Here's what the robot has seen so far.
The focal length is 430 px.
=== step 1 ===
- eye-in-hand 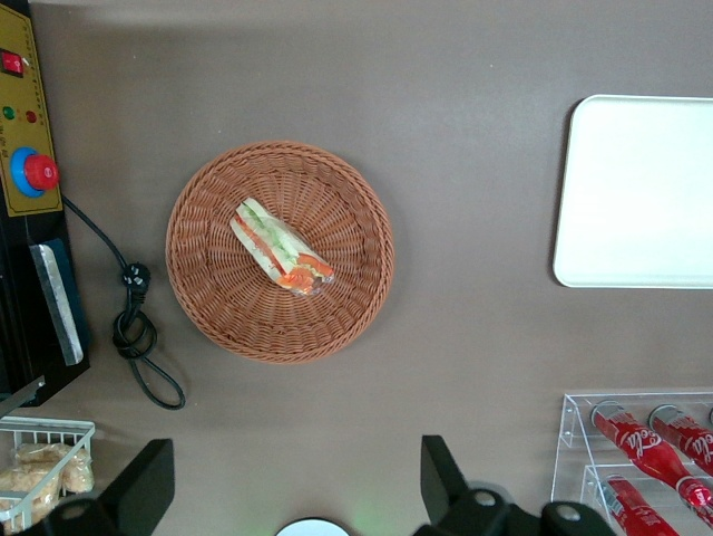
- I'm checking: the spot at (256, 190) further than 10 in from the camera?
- yes
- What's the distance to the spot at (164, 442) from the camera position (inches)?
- 5.4 in
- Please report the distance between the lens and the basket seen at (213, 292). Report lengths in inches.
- 23.5 in
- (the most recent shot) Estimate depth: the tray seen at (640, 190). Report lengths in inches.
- 24.2 in
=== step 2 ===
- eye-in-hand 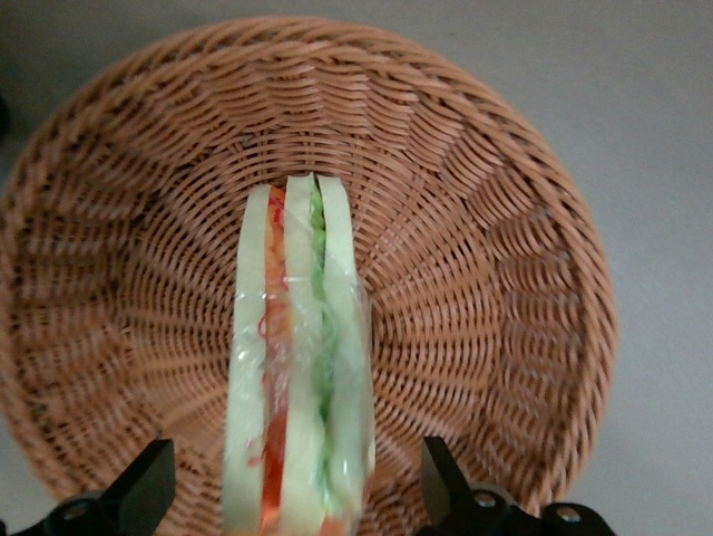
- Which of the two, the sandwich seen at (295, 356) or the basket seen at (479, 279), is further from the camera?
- the basket
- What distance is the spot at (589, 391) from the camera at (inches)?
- 7.8 in
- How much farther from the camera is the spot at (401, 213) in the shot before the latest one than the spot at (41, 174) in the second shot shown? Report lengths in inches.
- 16.9 in
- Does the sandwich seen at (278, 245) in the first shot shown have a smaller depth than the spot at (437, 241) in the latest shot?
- no
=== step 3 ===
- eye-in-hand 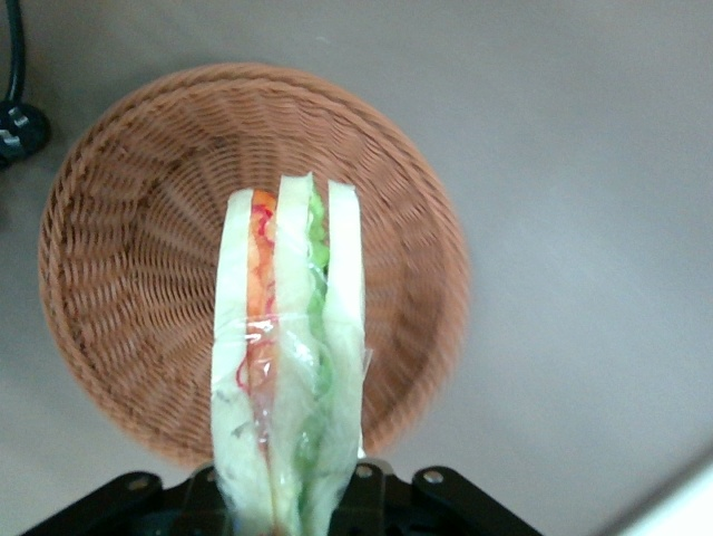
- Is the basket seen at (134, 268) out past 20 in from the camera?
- no
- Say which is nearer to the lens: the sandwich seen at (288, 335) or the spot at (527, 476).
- the sandwich seen at (288, 335)
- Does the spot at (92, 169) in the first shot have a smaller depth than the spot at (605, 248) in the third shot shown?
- no
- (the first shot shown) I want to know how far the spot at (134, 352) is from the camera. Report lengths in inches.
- 24.0 in
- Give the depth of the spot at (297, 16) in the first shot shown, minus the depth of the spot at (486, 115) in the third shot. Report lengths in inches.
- 9.4 in
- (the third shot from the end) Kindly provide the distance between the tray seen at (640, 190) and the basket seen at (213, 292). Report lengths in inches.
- 24.5 in
